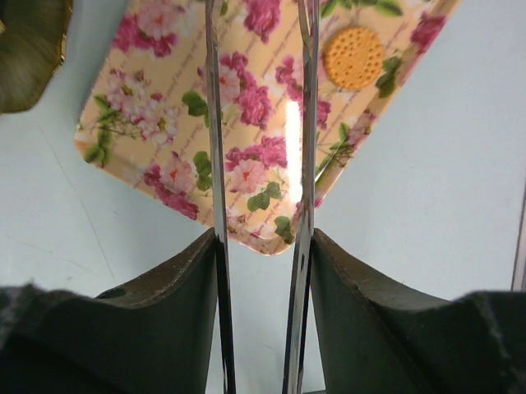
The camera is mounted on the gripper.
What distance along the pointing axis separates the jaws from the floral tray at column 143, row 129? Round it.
I'd say 14 cm.
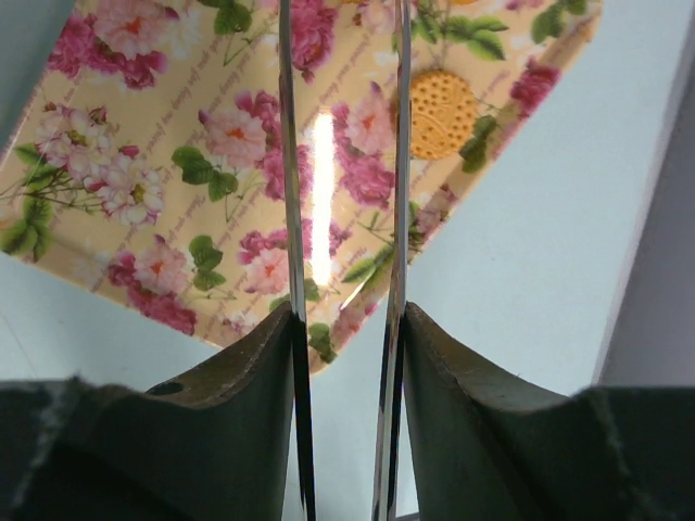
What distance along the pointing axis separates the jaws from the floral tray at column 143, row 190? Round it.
I'd say 9 cm.
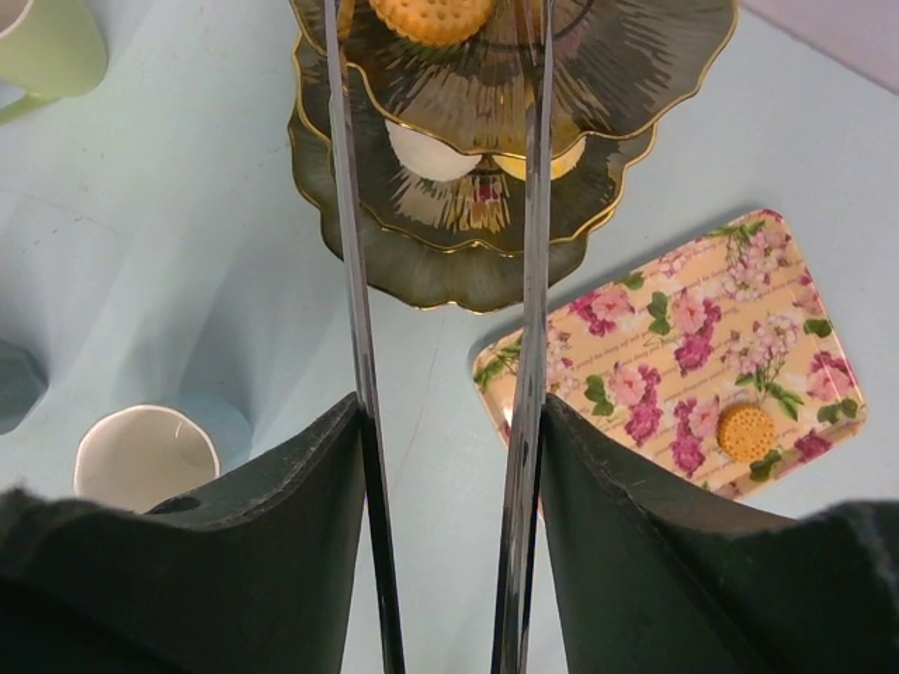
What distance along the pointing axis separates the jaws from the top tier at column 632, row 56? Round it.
I'd say 12 cm.
